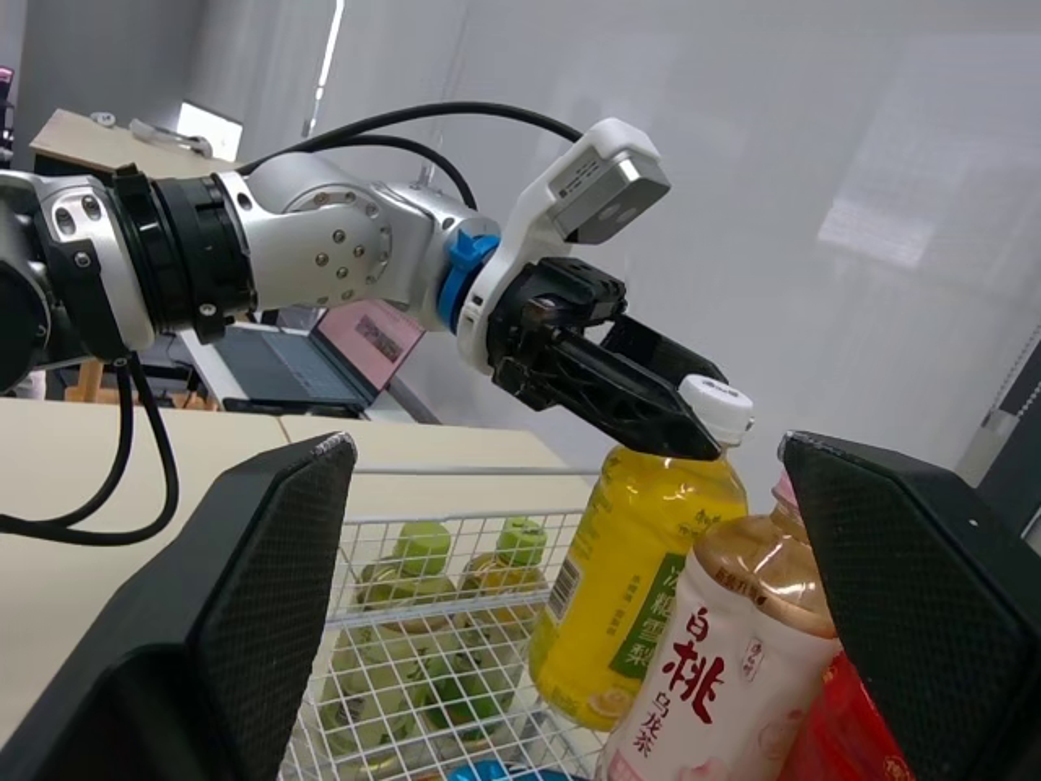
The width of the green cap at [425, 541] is 3cm.
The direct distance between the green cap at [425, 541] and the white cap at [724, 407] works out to 20cm.
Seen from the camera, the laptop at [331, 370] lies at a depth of 117cm.
